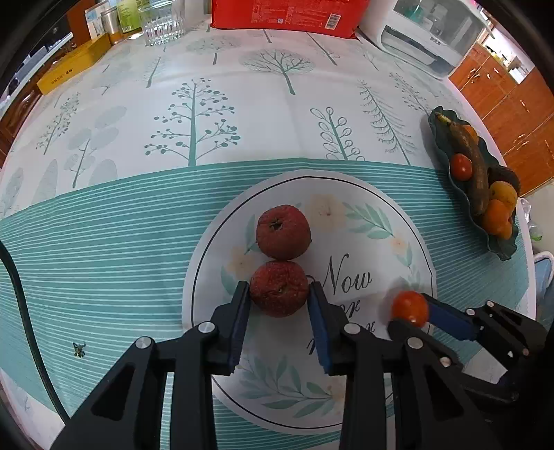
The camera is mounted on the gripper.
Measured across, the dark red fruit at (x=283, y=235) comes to 1.2 inches.
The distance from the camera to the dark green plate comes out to 7.0 inches.
